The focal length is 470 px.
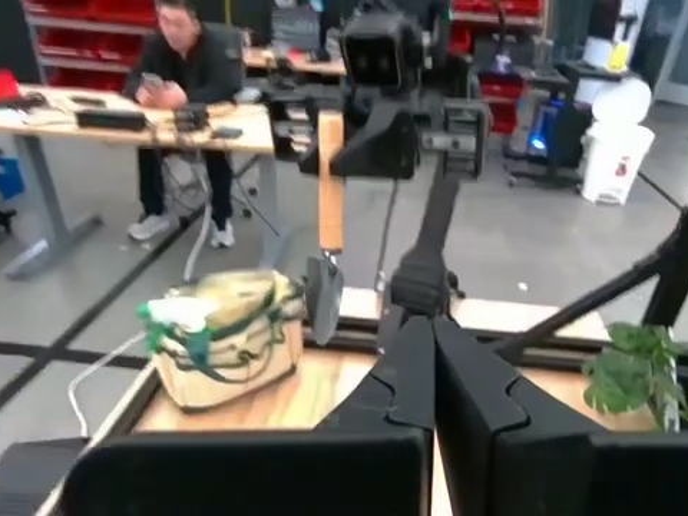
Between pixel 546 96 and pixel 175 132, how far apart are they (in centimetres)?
316.2

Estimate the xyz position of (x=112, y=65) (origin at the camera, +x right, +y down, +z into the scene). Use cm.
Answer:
(-214.9, -180.3, 454.6)

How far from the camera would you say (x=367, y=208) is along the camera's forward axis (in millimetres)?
3431

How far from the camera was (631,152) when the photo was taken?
332.0 cm

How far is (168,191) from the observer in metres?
3.03

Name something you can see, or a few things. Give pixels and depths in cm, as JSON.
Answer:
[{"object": "beige gardening bag", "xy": [221, 341], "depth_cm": 59.0}, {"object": "green spray bottle", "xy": [182, 313], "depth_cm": 59.2}, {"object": "wooden-handled silver trowel", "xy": [328, 215], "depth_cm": 33.5}, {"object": "desk", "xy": [245, 129], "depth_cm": 214.4}]

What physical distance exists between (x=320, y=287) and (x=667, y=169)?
16.789 feet

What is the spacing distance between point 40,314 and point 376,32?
238.6 centimetres

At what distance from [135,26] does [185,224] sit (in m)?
2.44

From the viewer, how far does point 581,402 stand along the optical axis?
66.7 cm

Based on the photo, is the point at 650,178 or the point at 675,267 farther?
the point at 650,178

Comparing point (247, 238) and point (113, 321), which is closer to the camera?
point (113, 321)

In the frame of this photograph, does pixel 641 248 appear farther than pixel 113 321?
Yes

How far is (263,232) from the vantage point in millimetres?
2997

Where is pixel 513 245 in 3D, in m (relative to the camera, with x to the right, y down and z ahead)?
(1.117, -0.081, 2.955)

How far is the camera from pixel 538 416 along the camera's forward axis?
5.9cm

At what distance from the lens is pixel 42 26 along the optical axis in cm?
454.3

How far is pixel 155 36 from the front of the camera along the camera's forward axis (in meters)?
2.57
